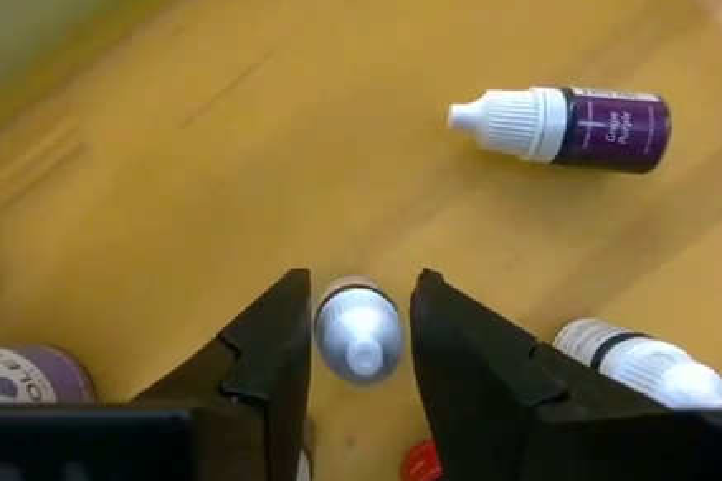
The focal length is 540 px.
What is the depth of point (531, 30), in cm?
14.2
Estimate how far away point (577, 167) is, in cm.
13.9
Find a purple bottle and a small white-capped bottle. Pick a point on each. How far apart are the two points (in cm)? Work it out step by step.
Purple bottle: pixel (560, 126), depth ≈ 12.0 cm
Small white-capped bottle: pixel (359, 336), depth ≈ 10.2 cm
Gap in the image plane ≈ 6.3 cm
Depth gap = 12.0 − 10.2 = 1.8 cm
Straight-line distance = √(gap in the image plane² + depth gap²) = √(6.3² + 1.8²) = 6.6 cm
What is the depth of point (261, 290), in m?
0.140
